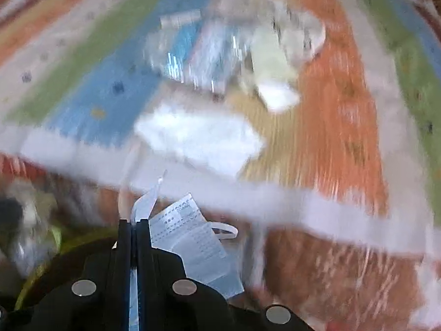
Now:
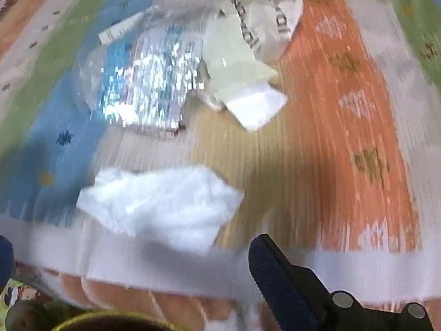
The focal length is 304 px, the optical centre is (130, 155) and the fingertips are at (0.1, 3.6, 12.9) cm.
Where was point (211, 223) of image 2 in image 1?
[241, 155]
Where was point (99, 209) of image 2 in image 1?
[153, 134]
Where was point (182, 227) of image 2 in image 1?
[219, 155]
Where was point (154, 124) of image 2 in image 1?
[206, 85]
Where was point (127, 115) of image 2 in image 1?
[188, 73]
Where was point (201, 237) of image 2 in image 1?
[233, 164]
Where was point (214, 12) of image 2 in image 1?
[260, 24]
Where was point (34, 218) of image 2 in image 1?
[83, 141]
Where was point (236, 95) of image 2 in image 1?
[265, 84]
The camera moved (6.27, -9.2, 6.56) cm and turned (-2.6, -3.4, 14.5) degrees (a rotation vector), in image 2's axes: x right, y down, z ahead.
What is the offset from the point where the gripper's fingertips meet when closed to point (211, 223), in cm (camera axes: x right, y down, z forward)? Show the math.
Same point in image 1: (241, 155)
Lens distortion: small
With the camera's turn undone = (241, 155) rotated by (2.6, 3.4, -14.5) degrees = (257, 110)
Shift in y = 110 - 223 = -113 px
Pixels from centre = 110 - 155 = -45 px
Depth = (focal length × move down - pixels from centre × move ahead) / shift = (304 × (-9.2) - (-45) × 6.56) / (-113) = (-2796.8 - (-295.2)) / (-113) = -2501.6 / (-113) = 22.1 cm
Right of the camera ≈ 6.1 cm
Down from the camera ≈ 5.1 cm
Offset = (right, down, depth) - fingertips = (6.1, 5.1, 22.1) - (0.1, 3.6, 12.9) = (6.0, 1.5, 9.2) cm
Between the fingers? no
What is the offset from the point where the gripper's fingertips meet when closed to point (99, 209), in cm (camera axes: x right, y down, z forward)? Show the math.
Same point in image 1: (153, 134)
Lens distortion: small
With the camera's turn undone = (153, 134) rotated by (2.6, 3.4, -14.5) degrees = (163, 113)
Shift in y = 113 - 209 = -96 px
Pixels from centre = 113 - 155 = -42 px
Depth = (focal length × move down - pixels from centre × move ahead) / shift = (304 × (-9.2) - (-42) × 6.56) / (-96) = (-2796.8 - (-275.52)) / (-96) = -2521.28 / (-96) = 26.3 cm
Right of the camera = (x - centre x) × depth / focal length = (99 - 130) × 26.3 / 304 = -2.7 cm
Down from the camera = (y - centre y) × depth / focal length = (209 - 155) × 26.3 / 304 = 4.7 cm
Offset = (right, down, depth) - fingertips = (-2.7, 4.7, 26.3) - (0.1, 3.6, 12.9) = (-2.8, 1.1, 13.4) cm
Between the fingers? no
